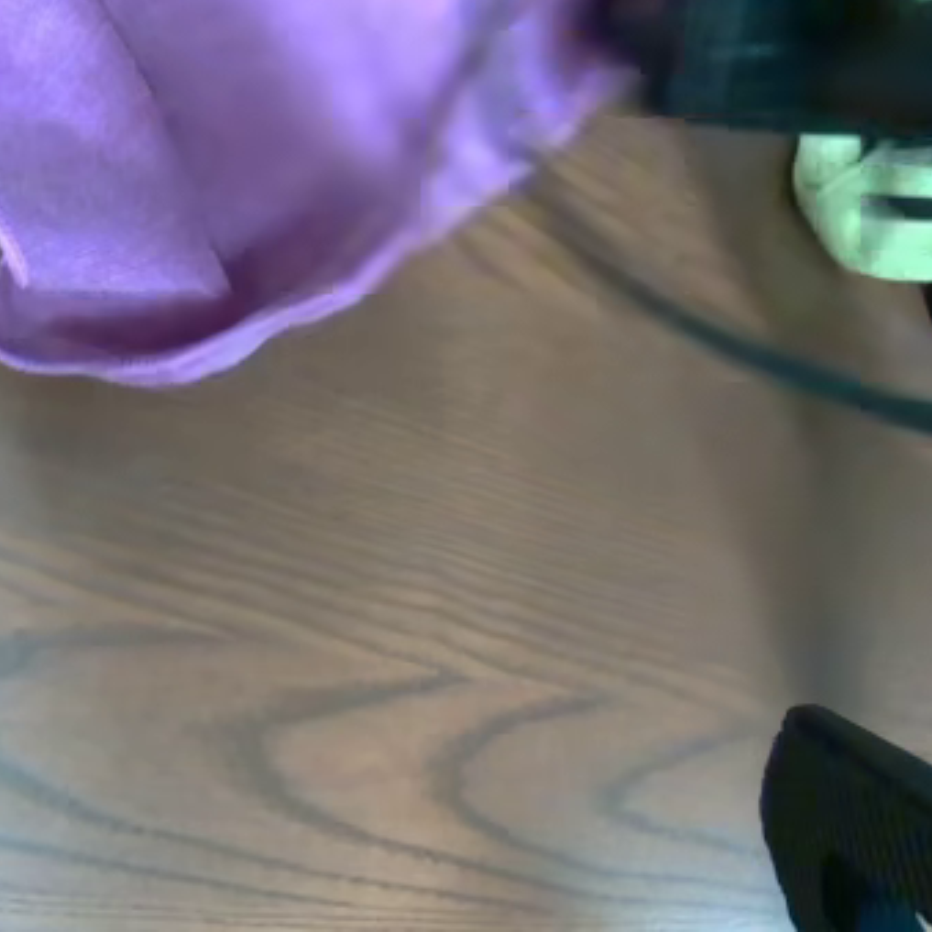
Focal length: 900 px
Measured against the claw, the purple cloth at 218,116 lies left.
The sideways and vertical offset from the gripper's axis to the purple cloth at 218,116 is 4.6 cm to the left and 3.3 cm up.
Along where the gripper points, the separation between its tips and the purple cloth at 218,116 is 28.7 cm.
